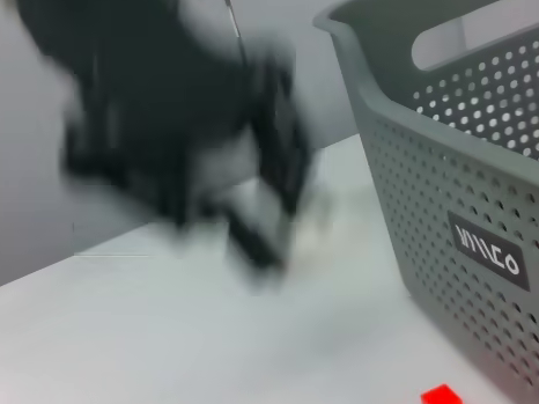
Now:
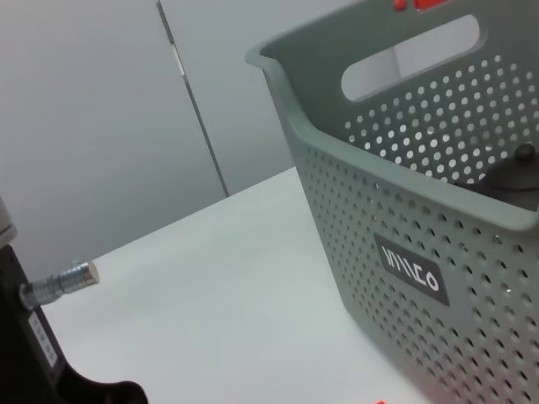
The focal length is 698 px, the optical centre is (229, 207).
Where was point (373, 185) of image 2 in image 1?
[450, 161]
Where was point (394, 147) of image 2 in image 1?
[464, 120]
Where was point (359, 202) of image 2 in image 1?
[432, 177]
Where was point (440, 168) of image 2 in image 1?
[510, 144]
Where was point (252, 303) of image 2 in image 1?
[307, 277]
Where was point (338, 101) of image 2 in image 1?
[408, 70]
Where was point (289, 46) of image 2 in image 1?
[361, 11]
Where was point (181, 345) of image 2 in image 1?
[233, 316]
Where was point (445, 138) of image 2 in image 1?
[518, 112]
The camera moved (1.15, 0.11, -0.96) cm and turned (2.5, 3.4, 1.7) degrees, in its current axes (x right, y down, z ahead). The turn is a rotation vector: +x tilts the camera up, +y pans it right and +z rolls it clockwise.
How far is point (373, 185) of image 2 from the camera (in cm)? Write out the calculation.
Same point in image 1: (450, 161)
Lens distortion: small
Corrected for the turn = (450, 161) rotated by (-2.5, -3.4, -1.7) degrees = (404, 186)
Disparity in x = 404 - 373 = 31 px
Pixels from centre = 404 - 229 = 175 px
Depth = (focal length * move right - pixels from centre * move ahead) / disparity = (698 * 1.15 - 175 * (-0.96)) / 31 = (802.7 - (-168)) / 31 = 970.7 / 31 = 31.3 cm
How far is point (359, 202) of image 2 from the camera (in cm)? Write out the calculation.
Same point in image 1: (432, 177)
Lens distortion: small
Corrected for the turn = (432, 177) rotated by (-2.5, -3.4, -1.7) degrees = (387, 202)
Disparity in x = 387 - 359 = 28 px
Pixels from centre = 387 - 229 = 158 px
Depth = (focal length * move right - pixels from centre * move ahead) / disparity = (698 * 1.15 - 158 * (-0.96)) / 28 = (802.7 - (-151.68)) / 28 = 954.38 / 28 = 34.1 cm
